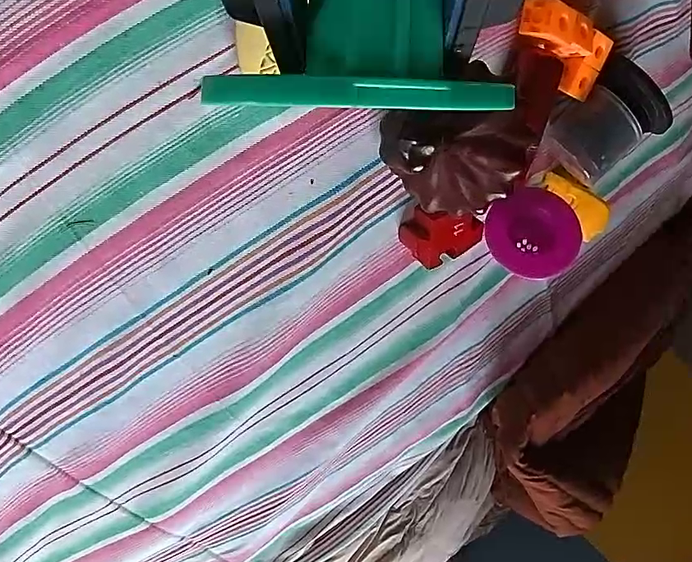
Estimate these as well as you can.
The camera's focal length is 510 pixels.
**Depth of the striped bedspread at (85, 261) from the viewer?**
17.8 centimetres

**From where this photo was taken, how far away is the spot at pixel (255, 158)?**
19.1 centimetres

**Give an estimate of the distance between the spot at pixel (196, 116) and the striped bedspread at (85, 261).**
7.1 centimetres

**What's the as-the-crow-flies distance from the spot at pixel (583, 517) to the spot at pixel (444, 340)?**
31.6 centimetres

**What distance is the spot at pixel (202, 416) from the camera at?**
25.7 centimetres

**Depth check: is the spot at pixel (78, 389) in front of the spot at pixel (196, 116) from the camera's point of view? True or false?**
False

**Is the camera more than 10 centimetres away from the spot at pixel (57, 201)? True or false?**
True

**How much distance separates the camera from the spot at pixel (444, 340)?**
32.7 centimetres

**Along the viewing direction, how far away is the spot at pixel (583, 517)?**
45.8 centimetres

